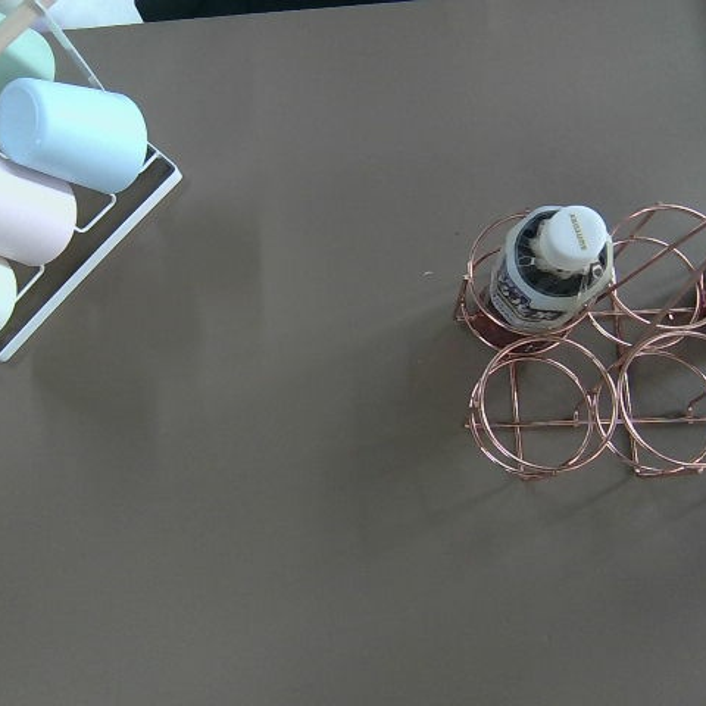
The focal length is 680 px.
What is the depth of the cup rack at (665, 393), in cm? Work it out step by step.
True size ≈ 22.0 cm
Edges: (635, 212), (642, 477)
Size in the image = √((642 − 635)² + (477 − 212)²) = 265 px
Depth = focal length × true size ÷ size in the image = 680 × 22.0 ÷ 265 = 56.5 cm
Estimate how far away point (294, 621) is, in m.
0.521
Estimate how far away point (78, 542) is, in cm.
54.7
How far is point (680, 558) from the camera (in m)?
0.511
